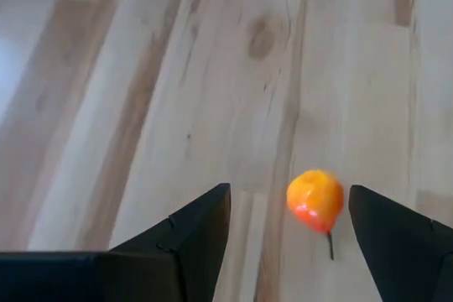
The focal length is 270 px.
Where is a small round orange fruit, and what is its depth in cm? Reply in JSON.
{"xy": [315, 195], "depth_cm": 14.4}
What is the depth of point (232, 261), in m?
0.156
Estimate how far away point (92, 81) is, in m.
0.182
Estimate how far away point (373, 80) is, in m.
0.196
